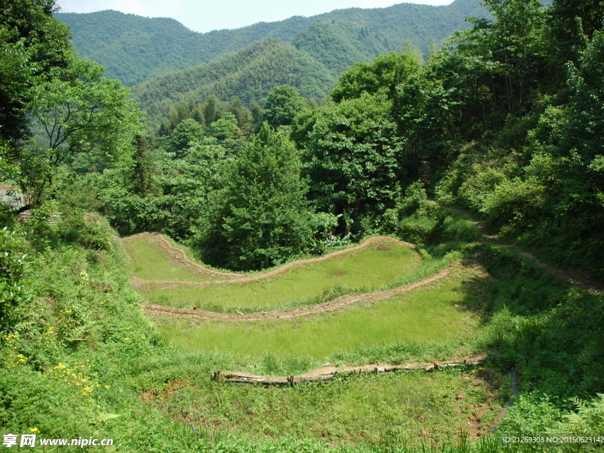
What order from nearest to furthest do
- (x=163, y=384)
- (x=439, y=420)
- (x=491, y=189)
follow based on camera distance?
(x=439, y=420) < (x=163, y=384) < (x=491, y=189)

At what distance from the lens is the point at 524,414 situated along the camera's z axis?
627 cm

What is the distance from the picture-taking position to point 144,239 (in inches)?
1008

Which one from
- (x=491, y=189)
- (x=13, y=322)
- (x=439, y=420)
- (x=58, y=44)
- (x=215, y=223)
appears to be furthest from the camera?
(x=215, y=223)

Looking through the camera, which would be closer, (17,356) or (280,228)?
(17,356)

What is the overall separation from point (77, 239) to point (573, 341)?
14.9 metres

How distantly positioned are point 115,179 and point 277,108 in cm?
3839

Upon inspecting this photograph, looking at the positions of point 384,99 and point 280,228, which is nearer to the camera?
point 280,228

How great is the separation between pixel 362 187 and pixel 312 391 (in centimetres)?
2021

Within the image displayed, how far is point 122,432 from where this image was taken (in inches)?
230

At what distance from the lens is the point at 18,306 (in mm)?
5871

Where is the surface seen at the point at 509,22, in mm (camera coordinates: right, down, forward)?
(12670, -12402, 22461)

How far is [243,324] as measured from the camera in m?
12.0

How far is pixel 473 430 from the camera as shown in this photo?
21.4 feet

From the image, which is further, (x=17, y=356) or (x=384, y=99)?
(x=384, y=99)

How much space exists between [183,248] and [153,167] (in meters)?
12.0

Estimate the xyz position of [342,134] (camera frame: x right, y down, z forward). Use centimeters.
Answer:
(284, -643, 2619)

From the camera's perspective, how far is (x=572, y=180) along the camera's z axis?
34.5 ft

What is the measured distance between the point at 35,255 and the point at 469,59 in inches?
987

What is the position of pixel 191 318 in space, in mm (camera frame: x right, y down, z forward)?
(-3599, 3007, 12414)

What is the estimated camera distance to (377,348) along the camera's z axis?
9.69 metres

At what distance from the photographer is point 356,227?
27.1 metres

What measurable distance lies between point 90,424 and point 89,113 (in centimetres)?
1181
